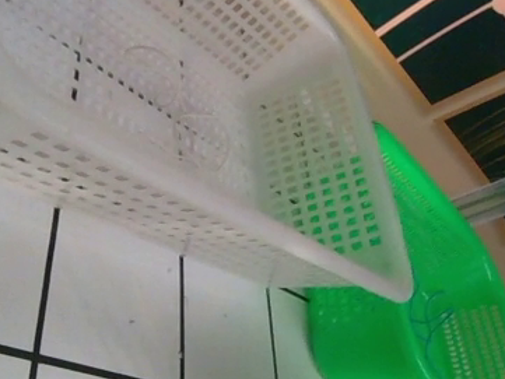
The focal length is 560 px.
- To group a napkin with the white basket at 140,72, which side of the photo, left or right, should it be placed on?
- left
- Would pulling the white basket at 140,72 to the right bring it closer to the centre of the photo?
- yes
